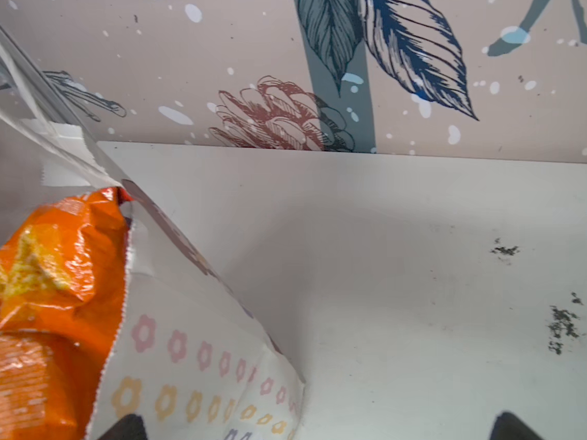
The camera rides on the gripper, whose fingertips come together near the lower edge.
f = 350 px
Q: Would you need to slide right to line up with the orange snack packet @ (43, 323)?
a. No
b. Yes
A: a.
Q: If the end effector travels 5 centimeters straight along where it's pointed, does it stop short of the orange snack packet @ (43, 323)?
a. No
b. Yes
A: b.
